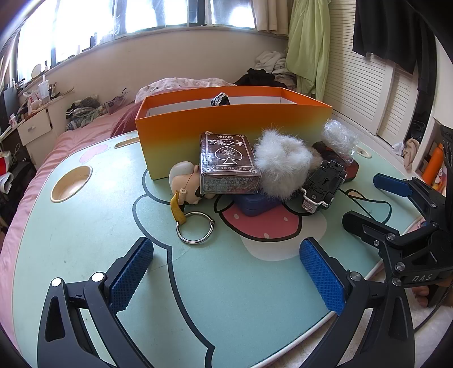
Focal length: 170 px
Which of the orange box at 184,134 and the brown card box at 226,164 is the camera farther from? The orange box
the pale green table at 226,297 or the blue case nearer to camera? The pale green table
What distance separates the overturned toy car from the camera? 5.2 inches
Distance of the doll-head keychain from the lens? 5.0 inches
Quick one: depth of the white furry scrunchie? 4.3 inches
